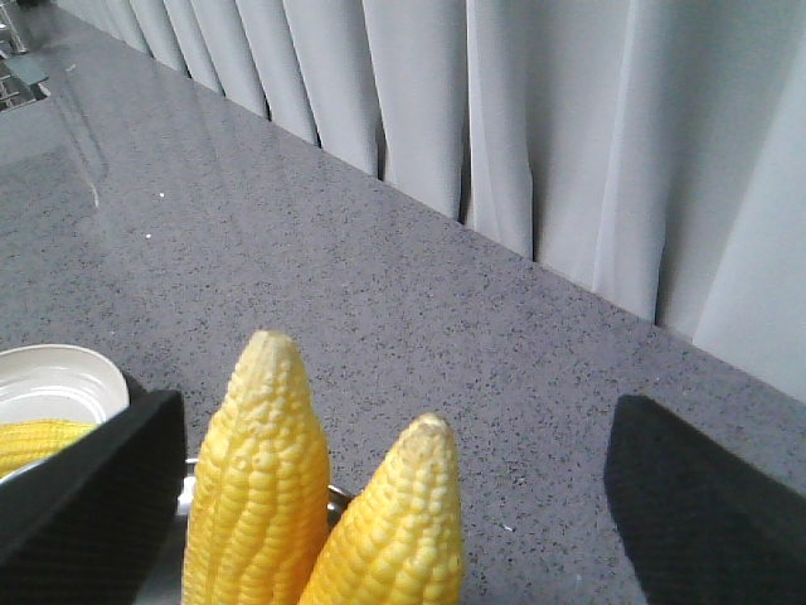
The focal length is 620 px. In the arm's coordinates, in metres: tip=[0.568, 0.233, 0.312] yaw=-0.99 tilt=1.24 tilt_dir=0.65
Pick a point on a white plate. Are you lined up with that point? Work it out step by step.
White plate: at (48, 381)
Where the gripper would land if lowered vertically: (435, 574)
Offset right in the image ~ -0.304 m
Offset up in the image ~ 0.241 m
Image right, in the arm's axes = (cos(yaw), sin(yaw)) = (cos(-0.99), sin(-0.99)) = (0.549, -0.836)
Image up, in the arm's axes = (-sin(yaw), cos(yaw)) = (0.836, 0.549)
Move = offset right * image right + offset up * image up = -0.304 * (0.549, -0.836) + 0.241 * (0.836, 0.549) = (0.035, 0.386) m
New position = tip + move = (0.568, 0.233) + (0.035, 0.386) = (0.603, 0.619) m
Distance to move = sqrt(0.035**2 + 0.386**2) = 0.388 m
Lined up (within 0.02 m)? 0.388 >= 0.02, so no
